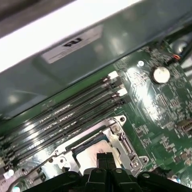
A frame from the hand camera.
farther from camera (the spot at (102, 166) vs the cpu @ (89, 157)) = The cpu @ (89, 157).
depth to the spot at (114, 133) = 18.2 cm.
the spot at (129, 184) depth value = 8.9 cm.
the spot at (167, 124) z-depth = 19.1 cm.
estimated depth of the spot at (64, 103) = 18.0 cm.
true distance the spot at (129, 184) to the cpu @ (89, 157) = 9.1 cm.
